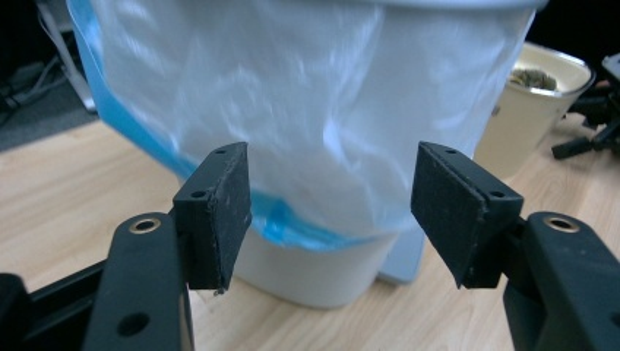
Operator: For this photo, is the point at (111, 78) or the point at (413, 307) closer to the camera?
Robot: the point at (111, 78)
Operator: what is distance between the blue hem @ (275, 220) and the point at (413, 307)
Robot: 19 cm
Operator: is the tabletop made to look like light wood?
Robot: yes, it has a light wood look.
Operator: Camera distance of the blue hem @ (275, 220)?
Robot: 15 cm
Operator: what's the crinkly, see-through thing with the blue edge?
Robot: it looks like a plastic bag.
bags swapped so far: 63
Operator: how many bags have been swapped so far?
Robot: 63 bags have been swapped so far.
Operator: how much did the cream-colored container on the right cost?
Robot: i can't tell what it cost from a photo.
